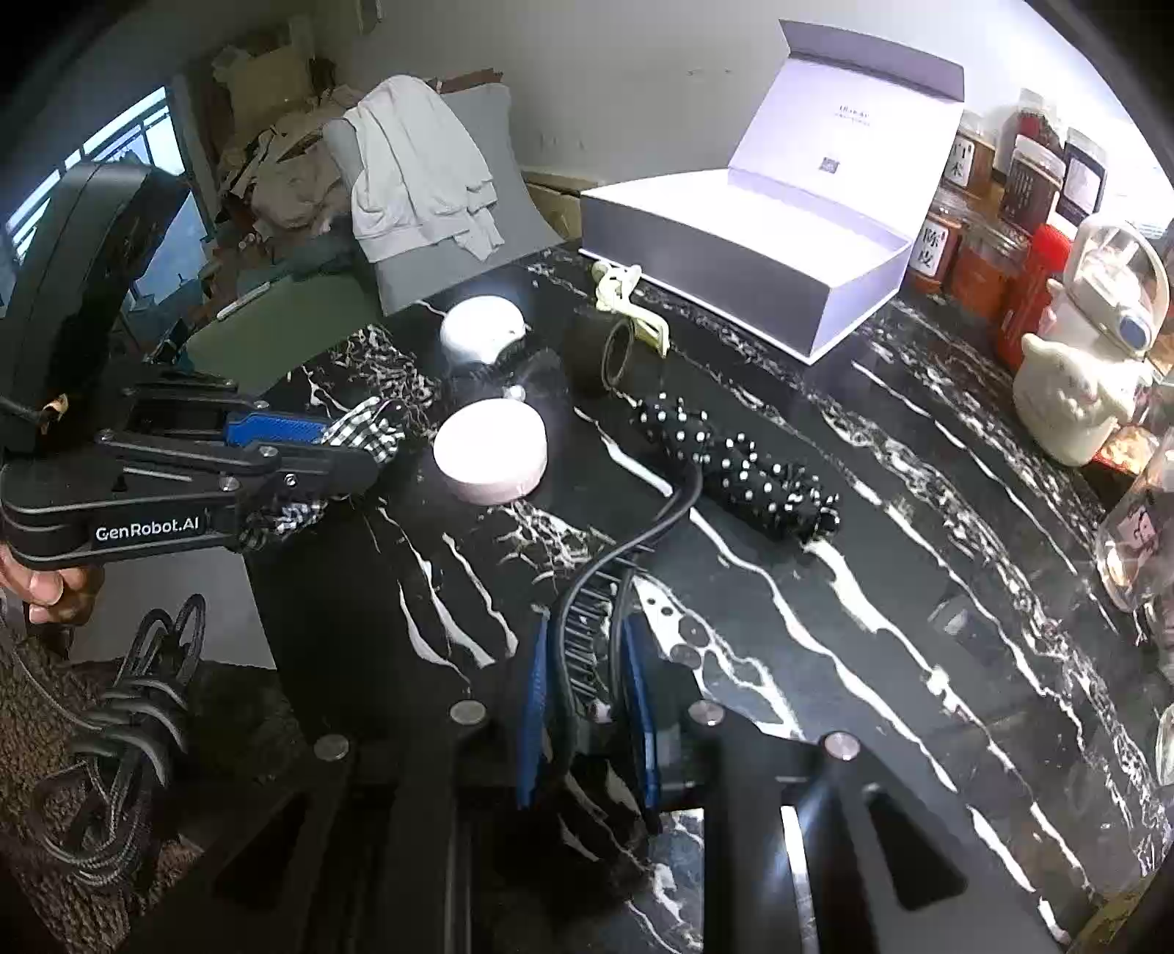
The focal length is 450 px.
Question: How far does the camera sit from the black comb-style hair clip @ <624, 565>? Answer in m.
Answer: 0.153 m

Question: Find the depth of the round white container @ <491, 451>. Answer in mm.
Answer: 189 mm

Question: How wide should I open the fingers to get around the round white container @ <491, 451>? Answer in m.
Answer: 0.049 m

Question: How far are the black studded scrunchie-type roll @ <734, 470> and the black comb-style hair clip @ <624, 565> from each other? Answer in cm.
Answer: 6.6 cm

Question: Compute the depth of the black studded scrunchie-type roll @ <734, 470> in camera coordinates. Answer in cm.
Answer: 18.0 cm

